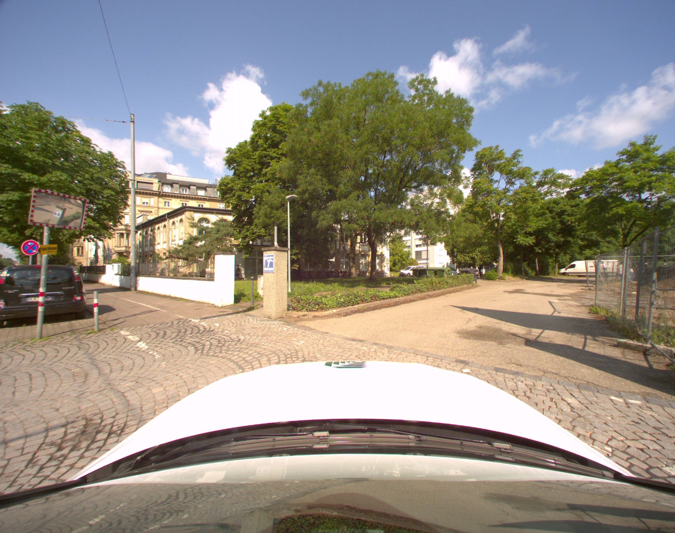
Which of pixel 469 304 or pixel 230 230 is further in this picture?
pixel 230 230

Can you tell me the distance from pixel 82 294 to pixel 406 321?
9398mm

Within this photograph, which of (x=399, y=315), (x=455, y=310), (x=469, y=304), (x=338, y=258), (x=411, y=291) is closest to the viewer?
(x=399, y=315)

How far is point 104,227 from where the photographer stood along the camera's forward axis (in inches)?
251

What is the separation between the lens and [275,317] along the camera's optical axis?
700 cm

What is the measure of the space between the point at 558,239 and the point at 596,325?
3260 cm

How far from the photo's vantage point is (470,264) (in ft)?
138

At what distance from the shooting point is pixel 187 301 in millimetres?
9809

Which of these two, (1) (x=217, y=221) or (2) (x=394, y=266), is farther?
(2) (x=394, y=266)

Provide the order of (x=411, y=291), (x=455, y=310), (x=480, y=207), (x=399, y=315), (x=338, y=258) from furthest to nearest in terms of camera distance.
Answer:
(x=338, y=258)
(x=480, y=207)
(x=411, y=291)
(x=455, y=310)
(x=399, y=315)

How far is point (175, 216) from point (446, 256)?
54065 millimetres

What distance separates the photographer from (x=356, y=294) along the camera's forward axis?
349 inches

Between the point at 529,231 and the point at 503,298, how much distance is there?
1741 centimetres

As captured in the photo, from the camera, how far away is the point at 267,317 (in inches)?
277

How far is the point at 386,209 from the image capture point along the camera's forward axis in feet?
45.4

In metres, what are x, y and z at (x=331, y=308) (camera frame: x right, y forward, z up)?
(-0.31, 7.58, -1.30)

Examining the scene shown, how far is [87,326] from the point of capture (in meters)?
6.18

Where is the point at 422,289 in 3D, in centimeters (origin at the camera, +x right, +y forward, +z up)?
(421, 1325, -125)

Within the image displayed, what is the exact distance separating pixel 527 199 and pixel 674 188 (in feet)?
28.1

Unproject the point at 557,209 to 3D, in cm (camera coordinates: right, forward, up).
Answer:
(2791, 3270, 706)

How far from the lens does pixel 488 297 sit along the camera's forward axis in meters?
12.5

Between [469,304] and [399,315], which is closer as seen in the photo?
[399,315]

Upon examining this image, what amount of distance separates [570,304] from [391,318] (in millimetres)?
9321
